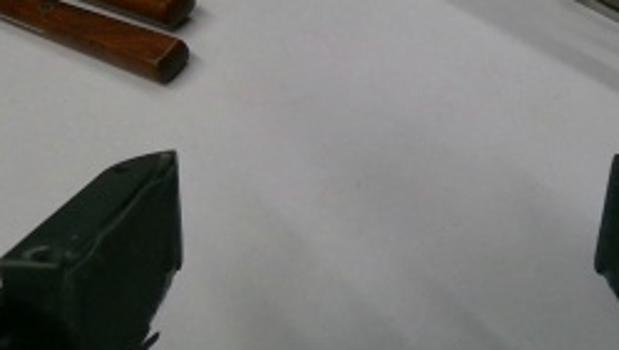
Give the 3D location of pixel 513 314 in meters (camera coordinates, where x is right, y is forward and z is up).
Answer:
(0.048, 0.127, -0.033)

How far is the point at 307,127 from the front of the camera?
0.17m

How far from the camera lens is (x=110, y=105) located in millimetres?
182

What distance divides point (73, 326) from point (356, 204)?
95mm

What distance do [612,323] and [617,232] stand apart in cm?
4.6

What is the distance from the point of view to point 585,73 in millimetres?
168

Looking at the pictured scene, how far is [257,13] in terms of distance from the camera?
0.664ft

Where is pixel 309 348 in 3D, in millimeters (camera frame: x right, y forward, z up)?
(0, 128, -40)

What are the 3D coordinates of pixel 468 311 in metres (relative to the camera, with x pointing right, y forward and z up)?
(0.038, 0.128, -0.032)

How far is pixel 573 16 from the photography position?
18.4 centimetres

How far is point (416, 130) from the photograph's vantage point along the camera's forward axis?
0.16m

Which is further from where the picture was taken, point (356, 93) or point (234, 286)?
point (356, 93)

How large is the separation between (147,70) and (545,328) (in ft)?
0.47

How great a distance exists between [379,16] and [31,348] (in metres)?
0.16

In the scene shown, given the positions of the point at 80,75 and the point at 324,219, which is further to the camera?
the point at 80,75

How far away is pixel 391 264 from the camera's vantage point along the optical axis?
13.7cm

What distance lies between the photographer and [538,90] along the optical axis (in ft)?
0.54

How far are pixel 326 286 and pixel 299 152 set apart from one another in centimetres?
4.3

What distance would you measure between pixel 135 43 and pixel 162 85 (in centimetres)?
1.8

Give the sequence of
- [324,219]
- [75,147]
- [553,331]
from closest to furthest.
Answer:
[553,331]
[324,219]
[75,147]

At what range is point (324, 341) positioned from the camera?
0.13m

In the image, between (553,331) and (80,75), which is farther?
(80,75)

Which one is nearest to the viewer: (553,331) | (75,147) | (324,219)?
(553,331)
